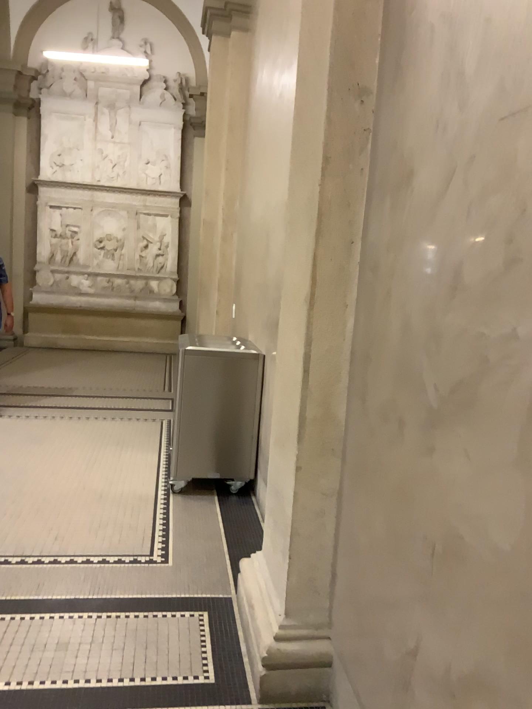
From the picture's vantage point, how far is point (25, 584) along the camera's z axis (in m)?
2.78

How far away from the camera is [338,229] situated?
2.04 meters

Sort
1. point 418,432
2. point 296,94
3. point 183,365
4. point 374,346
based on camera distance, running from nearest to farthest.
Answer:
1. point 418,432
2. point 374,346
3. point 296,94
4. point 183,365

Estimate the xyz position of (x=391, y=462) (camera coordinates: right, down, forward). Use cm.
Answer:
(35, 31, 170)

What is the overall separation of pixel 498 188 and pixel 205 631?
2.14 m

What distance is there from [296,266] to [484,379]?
109cm

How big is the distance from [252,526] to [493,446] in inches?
103

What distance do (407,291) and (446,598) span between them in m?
0.79

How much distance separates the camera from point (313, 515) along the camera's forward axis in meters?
2.17

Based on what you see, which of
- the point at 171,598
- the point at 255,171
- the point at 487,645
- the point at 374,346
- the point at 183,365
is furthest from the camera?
the point at 255,171

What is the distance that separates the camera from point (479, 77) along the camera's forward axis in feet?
4.29

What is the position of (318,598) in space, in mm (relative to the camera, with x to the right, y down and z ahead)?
(190, 905, 2195)

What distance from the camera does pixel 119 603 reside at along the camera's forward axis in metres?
2.69

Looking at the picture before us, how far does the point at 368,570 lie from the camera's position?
1.82m

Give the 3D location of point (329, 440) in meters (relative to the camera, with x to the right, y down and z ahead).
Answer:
(0.23, 0.32, 2.15)

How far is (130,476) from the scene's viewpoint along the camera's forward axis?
429 cm

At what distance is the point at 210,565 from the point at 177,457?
40.6 inches

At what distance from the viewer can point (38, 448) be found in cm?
476

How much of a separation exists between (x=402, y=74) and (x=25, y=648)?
8.09 feet

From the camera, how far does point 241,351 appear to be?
3930 millimetres

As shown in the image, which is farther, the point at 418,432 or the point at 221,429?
the point at 221,429

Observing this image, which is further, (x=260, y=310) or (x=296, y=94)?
(x=260, y=310)

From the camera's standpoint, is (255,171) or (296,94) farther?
(255,171)
